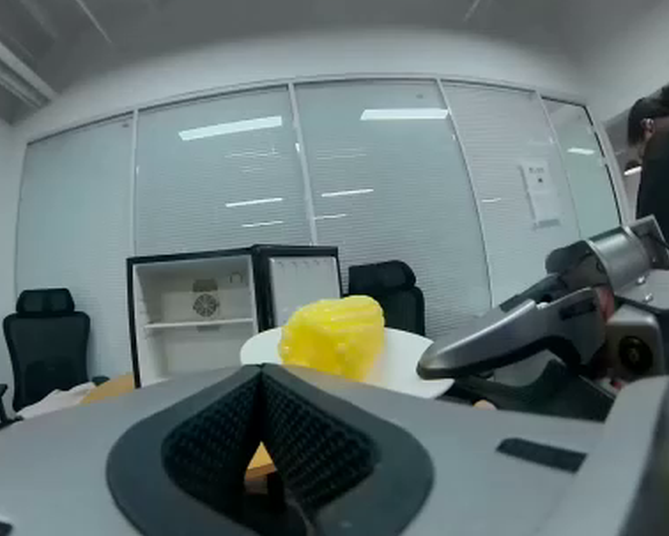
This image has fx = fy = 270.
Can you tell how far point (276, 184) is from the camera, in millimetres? 1441 millimetres
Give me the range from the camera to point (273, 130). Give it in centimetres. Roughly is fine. 146 centimetres
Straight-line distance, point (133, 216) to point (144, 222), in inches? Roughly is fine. 3 inches
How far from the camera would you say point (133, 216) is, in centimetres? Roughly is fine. 126 centimetres
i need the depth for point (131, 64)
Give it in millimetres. 1257 millimetres
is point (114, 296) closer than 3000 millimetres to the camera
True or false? true
